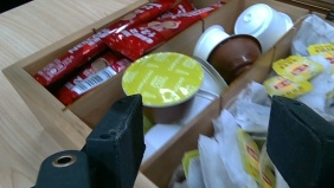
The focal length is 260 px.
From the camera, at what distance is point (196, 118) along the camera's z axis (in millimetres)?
150

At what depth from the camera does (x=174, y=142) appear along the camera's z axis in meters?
0.142

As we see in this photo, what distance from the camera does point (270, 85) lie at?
0.193 m

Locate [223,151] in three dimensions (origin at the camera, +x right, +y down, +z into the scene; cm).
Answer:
(2.8, 2.9, 12.5)

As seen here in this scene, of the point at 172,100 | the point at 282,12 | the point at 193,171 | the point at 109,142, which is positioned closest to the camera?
the point at 109,142

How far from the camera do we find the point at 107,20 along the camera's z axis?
0.805 ft

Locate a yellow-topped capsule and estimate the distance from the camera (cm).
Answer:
[164, 77], 16.5 cm

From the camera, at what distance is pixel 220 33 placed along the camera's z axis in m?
0.240

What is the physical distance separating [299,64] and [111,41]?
5.88 inches

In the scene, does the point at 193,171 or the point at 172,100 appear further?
the point at 172,100

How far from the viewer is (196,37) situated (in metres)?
0.233

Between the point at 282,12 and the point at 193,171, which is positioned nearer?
the point at 193,171

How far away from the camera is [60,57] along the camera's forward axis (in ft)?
0.703

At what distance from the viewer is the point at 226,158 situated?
0.122m

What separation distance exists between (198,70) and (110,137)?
0.108 m

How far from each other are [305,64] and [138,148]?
162 mm

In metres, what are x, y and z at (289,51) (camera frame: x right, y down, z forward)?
(0.106, -0.037, 0.216)

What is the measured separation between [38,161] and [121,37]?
0.131m
